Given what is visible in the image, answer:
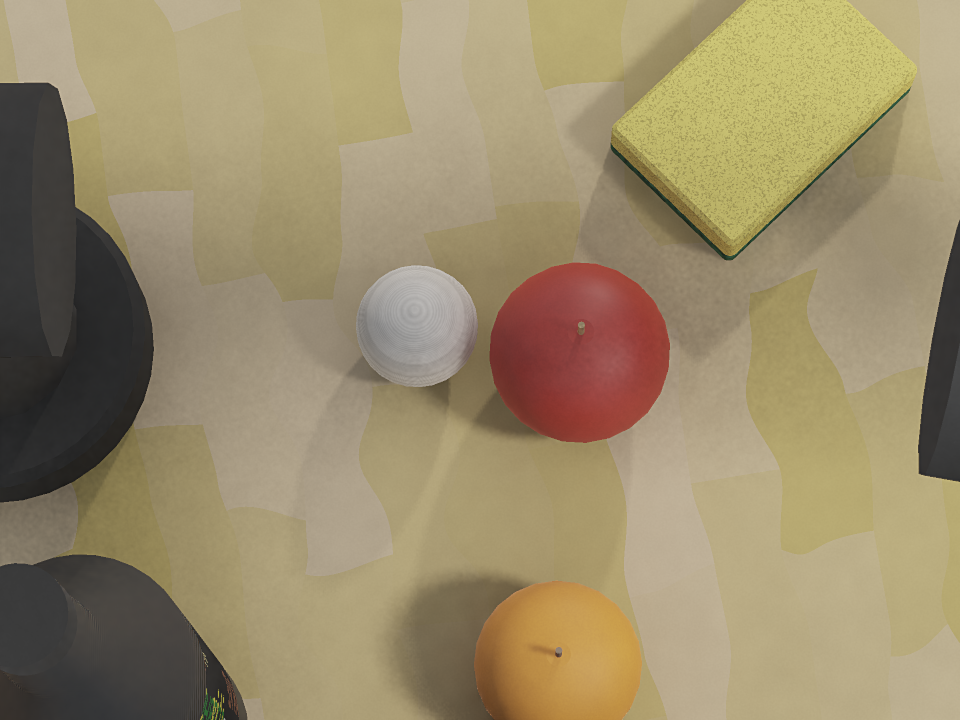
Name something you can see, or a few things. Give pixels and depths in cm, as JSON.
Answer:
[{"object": "sponge", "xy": [760, 114], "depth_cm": 114.3}]

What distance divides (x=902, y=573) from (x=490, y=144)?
0.783 feet

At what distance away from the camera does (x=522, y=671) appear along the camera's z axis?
3.477ft

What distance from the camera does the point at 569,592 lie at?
3.525ft

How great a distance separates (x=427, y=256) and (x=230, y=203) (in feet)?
0.272

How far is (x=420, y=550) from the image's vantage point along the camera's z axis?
1.128m

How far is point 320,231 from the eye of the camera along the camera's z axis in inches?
45.67

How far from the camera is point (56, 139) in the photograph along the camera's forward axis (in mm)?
978

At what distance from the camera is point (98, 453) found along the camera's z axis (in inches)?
44.23

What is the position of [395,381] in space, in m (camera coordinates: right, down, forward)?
(-0.033, 0.008, 1.120)

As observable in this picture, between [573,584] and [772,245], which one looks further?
[772,245]

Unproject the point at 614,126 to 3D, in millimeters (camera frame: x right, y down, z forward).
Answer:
(53, -93, 1144)

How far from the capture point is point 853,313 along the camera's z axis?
114.8 centimetres

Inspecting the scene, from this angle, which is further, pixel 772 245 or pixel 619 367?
pixel 772 245

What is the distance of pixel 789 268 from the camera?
1.153 metres

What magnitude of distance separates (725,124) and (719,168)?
0.018 m

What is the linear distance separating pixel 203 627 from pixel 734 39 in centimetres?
31.4
